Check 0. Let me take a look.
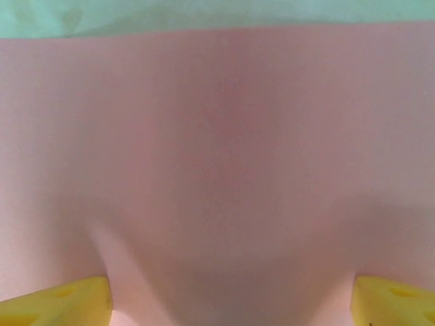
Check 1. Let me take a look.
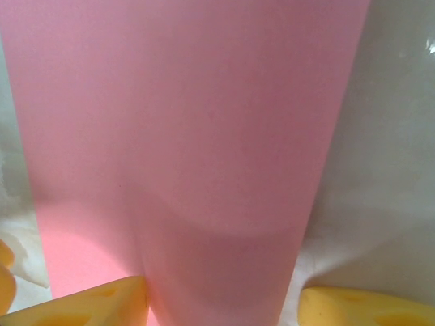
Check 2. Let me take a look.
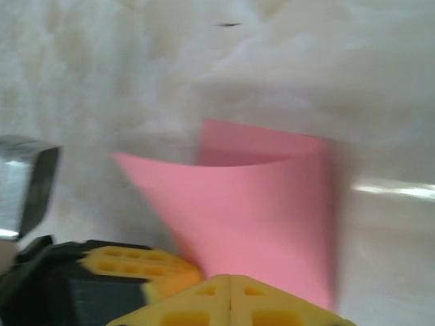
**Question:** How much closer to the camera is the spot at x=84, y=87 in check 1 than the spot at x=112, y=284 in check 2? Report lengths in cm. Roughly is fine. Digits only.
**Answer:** 8

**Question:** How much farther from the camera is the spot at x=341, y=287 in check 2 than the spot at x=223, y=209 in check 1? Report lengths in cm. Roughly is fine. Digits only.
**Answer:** 6

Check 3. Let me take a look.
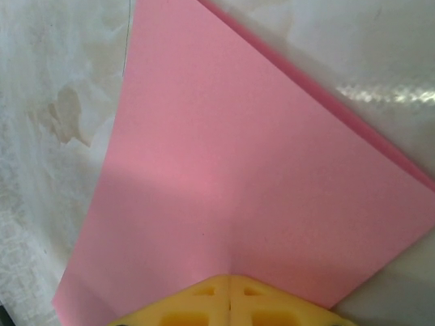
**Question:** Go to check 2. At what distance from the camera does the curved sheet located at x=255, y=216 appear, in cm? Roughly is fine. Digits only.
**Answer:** 15

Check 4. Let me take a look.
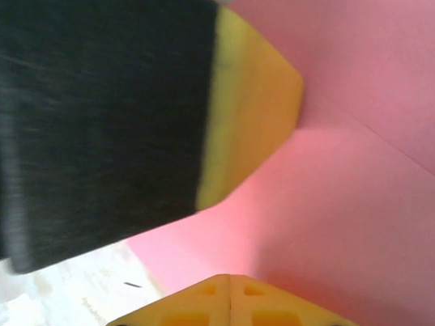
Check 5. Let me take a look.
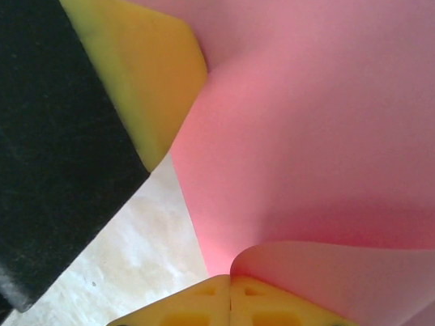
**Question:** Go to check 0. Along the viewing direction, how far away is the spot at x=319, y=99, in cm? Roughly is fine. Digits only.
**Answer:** 7

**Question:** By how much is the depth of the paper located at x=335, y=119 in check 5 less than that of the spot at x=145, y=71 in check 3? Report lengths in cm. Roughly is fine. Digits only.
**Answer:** 3

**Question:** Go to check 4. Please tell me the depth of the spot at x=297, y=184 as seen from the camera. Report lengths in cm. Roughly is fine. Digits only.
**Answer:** 9

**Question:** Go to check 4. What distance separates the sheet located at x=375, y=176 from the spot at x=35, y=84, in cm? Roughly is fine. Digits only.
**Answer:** 7

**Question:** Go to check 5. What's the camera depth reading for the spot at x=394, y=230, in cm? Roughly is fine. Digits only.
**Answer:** 7

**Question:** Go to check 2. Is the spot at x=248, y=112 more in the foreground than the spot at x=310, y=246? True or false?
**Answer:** False.

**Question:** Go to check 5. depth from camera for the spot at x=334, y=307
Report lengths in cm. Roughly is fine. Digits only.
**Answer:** 8

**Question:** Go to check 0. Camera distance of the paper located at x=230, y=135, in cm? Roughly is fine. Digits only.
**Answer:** 8

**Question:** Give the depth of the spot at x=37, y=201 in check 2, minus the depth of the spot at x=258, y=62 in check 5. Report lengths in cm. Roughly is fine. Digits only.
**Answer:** 6

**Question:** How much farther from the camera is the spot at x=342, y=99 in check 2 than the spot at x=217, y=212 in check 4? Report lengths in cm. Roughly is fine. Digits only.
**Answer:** 2

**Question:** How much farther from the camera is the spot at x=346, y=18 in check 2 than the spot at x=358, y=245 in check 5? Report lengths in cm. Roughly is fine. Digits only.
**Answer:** 5

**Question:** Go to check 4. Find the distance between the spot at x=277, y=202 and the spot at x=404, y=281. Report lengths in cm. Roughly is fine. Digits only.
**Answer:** 4

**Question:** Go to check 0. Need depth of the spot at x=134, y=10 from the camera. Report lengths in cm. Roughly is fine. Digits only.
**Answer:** 7

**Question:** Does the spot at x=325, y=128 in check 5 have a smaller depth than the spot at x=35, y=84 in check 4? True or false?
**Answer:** False.

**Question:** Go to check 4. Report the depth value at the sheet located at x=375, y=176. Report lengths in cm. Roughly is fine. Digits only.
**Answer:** 8

